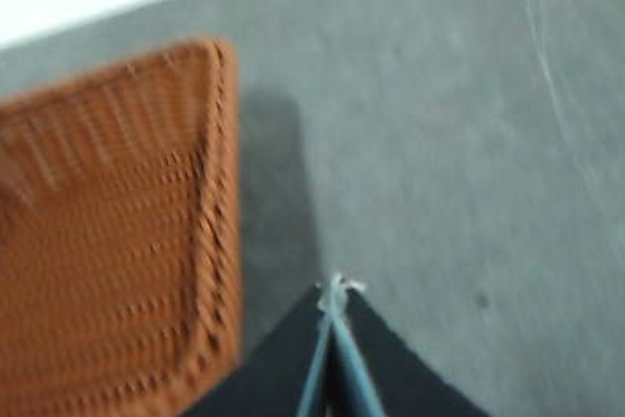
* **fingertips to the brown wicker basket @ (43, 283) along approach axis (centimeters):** 21
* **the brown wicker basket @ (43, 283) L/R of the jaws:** left
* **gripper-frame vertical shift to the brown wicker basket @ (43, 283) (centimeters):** down by 12
